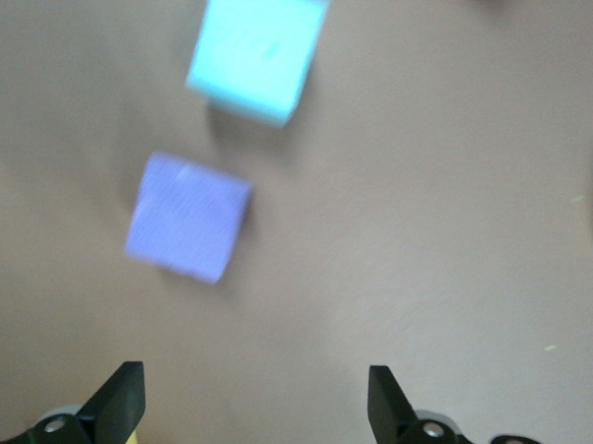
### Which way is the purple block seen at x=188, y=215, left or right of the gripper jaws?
left

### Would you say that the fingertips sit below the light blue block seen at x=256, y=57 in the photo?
yes

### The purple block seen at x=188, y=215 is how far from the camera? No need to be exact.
22 cm

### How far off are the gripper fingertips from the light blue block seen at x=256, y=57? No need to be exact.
17 cm

